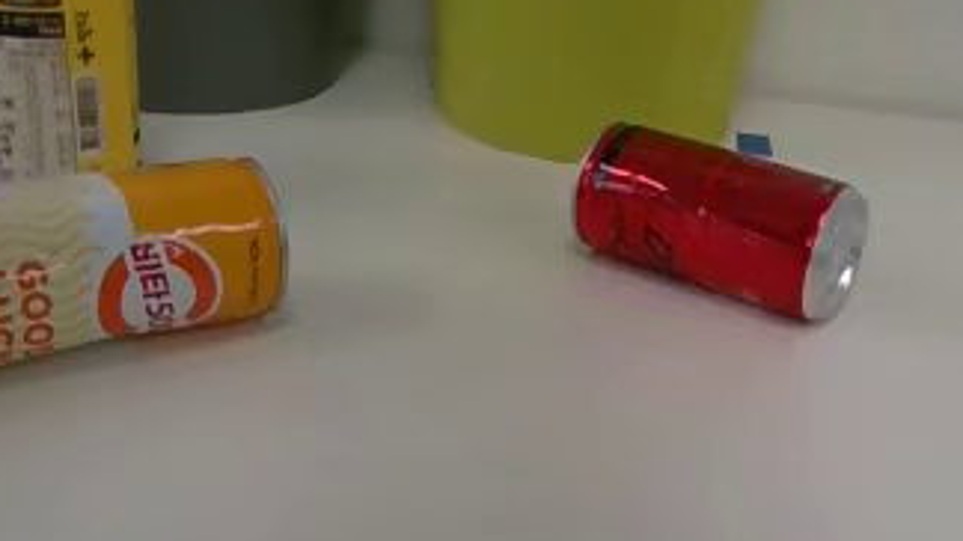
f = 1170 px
Input: Find the true width of the red can at (798, 245).
Output: 0.051 metres
Input: From the camera, how far is the red can at (798, 245)?
Output: 0.417 metres
